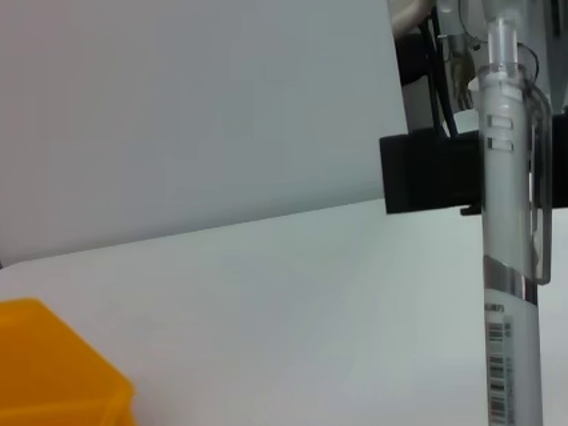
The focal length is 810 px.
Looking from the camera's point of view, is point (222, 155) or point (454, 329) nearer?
point (454, 329)

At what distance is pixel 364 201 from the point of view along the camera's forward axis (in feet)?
2.416

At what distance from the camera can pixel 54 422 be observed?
42.9 centimetres

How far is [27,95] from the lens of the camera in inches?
27.76

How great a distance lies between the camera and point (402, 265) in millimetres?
606

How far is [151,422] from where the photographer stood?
0.503 metres

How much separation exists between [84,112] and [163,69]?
8.0 centimetres

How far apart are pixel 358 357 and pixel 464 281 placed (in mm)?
105

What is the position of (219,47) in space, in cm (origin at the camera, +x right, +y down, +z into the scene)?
(-5.4, -13.9, 68.2)

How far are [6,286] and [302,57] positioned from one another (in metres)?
0.328

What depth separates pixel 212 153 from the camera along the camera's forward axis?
723 mm

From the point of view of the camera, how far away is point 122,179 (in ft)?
2.414

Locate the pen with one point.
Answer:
[508, 282]

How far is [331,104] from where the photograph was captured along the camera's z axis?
702 mm

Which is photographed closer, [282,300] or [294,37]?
[282,300]

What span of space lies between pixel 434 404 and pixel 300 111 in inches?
12.70

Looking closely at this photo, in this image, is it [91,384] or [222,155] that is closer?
[91,384]

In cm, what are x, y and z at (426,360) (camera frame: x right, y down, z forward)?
(8.7, 9.1, 49.8)
